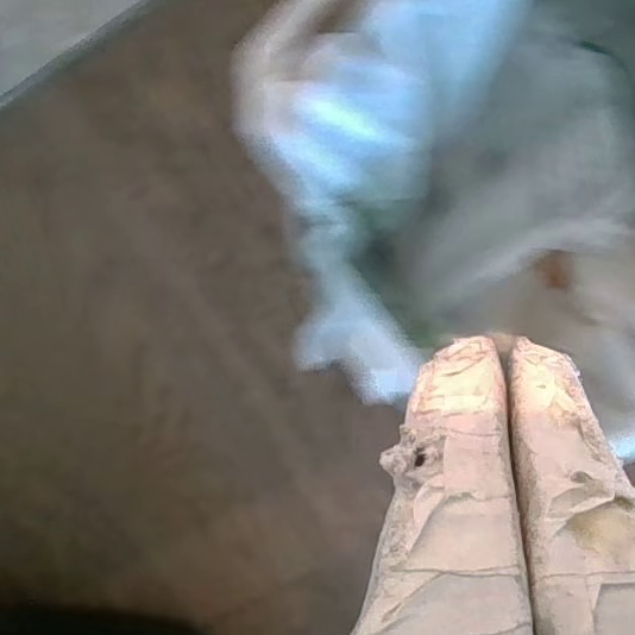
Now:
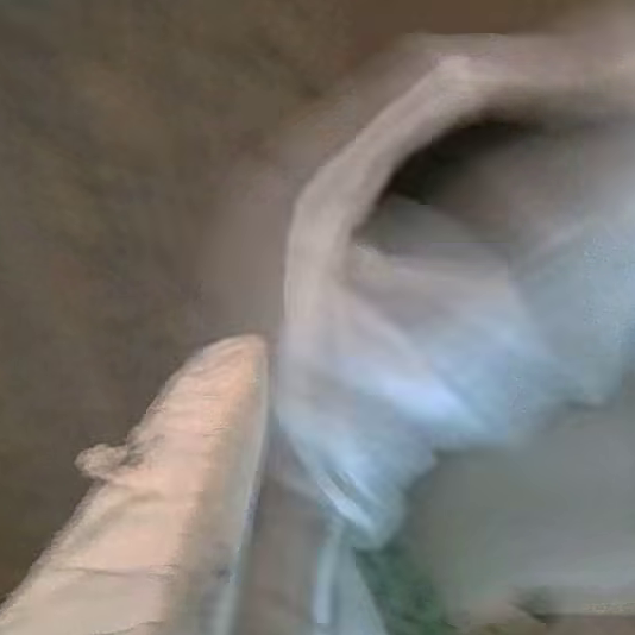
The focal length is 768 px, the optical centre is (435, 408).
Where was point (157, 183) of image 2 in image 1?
[200, 161]
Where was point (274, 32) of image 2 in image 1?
[249, 24]
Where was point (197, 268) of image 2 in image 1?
[244, 215]
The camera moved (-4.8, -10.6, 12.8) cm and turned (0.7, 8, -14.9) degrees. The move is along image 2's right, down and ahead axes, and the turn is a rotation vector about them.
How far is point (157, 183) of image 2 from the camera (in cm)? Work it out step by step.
Match in image 1: (200, 161)
Lens distortion: small
With the camera's turn undone = (200, 161) rotated by (-0.7, -8, 14.9) degrees = (155, 91)
Parallax in y = 91 - 183 = -92 px
Pixels from centre = 91 - 408 = -317 px
Depth = (focal length · move down - pixels from centre · move ahead) / parallax = (768 · (-10.6) - (-317) · 12.8) / (-92) = (-8140.8 - (-4057.6)) / (-92) = -4083.2 / (-92) = 44.4 cm
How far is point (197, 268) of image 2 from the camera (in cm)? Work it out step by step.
Match in image 1: (244, 215)
Lens distortion: small
With the camera's turn undone = (244, 215) rotated by (-0.7, -8, 14.9) degrees = (186, 159)
Parallax in y = 159 - 268 = -109 px
Pixels from centre = 159 - 408 = -249 px
Depth = (focal length · move down - pixels from centre · move ahead) / parallax = (768 · (-10.6) - (-249) · 12.8) / (-109) = (-8140.8 - (-3187.2)) / (-109) = -4953.6 / (-109) = 45.4 cm
